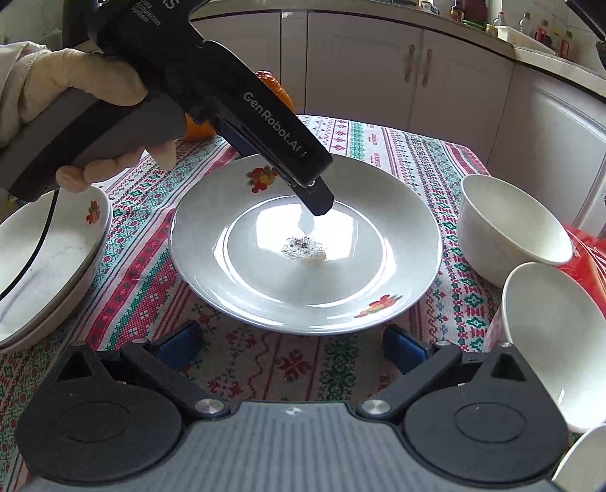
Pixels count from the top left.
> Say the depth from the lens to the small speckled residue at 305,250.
199 millimeters
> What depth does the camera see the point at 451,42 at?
614 millimeters
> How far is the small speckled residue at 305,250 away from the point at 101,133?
154 millimeters
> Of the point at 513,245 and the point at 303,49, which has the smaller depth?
The point at 513,245
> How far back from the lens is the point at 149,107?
123 millimeters
